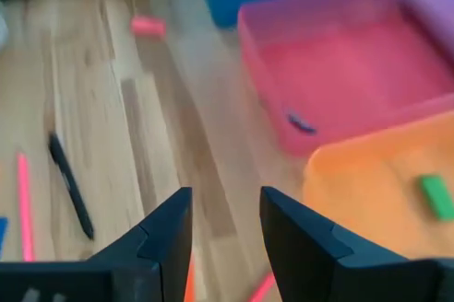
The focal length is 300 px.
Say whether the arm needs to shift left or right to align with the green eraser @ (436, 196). Right.
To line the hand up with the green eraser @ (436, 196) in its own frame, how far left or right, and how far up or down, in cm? 23 cm to the right, 10 cm down.
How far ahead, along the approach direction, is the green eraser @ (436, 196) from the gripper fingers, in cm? ~17 cm.
